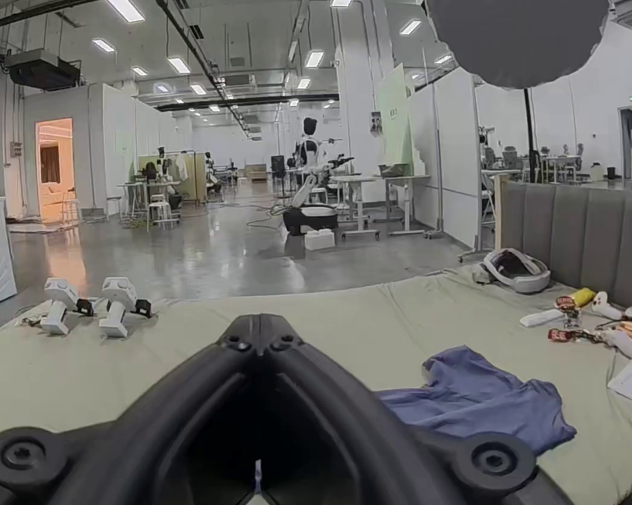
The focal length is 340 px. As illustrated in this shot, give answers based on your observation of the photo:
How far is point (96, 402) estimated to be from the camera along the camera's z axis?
2.065 feet

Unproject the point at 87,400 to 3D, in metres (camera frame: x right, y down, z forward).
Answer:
(-0.488, 0.371, 0.628)

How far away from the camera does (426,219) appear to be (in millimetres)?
4448

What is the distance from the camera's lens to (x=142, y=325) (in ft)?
3.389

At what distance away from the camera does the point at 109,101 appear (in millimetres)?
5953

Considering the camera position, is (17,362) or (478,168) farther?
(478,168)

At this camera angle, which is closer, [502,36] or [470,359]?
[470,359]

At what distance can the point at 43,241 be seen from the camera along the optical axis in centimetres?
429.7

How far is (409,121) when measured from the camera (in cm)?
399.7

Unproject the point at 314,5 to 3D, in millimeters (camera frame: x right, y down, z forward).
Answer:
(150, -5319, 6128)

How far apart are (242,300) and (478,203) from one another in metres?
2.545

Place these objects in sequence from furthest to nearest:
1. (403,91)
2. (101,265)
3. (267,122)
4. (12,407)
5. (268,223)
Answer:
(267,122)
(268,223)
(403,91)
(101,265)
(12,407)

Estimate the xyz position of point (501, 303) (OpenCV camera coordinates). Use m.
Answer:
(0.628, 0.197, 1.074)

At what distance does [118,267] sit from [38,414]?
319.8 centimetres

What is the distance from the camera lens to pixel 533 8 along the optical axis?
0.969 meters

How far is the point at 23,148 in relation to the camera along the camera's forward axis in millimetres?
5421

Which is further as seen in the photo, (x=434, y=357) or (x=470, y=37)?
(x=470, y=37)

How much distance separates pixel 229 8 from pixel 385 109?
497.4 cm

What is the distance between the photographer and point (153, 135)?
22.838 feet

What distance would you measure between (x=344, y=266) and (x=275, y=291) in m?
0.845

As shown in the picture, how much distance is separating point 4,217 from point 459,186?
4192mm

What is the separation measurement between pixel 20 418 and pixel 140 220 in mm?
5960

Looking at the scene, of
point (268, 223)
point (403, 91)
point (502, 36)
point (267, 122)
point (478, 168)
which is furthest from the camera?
point (267, 122)
